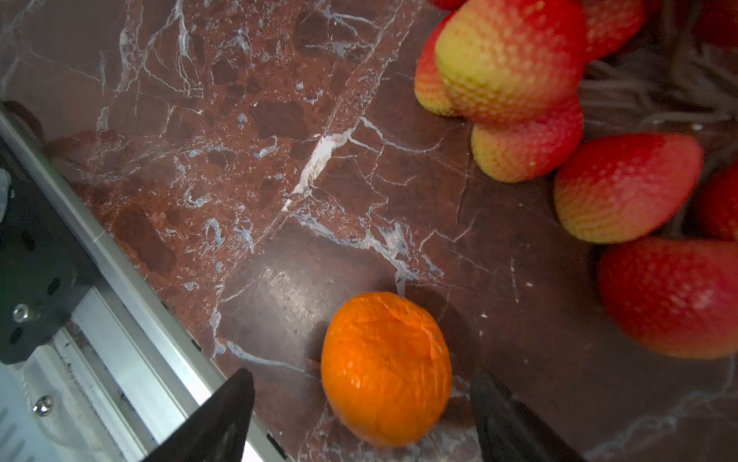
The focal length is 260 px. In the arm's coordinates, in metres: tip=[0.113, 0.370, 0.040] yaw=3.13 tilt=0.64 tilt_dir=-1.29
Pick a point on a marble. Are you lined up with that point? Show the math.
Marble: at (234, 129)
Going straight down, the gripper lands at: (357, 380)
Gap right in the picture: about -0.078 m
Gap up in the picture: about 0.115 m
Picture right, in the arm's axes = (cos(yaw), sin(yaw)) = (cos(3.13), sin(3.13)) = (-1.000, 0.012)
Picture up, in the arm's axes = (-sin(yaw), cos(yaw)) = (-0.012, -1.000)
Move = gap right * picture right + gap up * picture up = -0.078 * (-1.000, 0.012) + 0.115 * (-0.012, -1.000) = (0.077, -0.116) m
Goal = tip + move = (0.113, 0.370) + (0.077, -0.116) = (0.190, 0.254) m
Length of the move = sqrt(0.077^2 + (-0.116)^2) = 0.139 m
Lined up (within 0.02 m)? 0.139 >= 0.02, so no
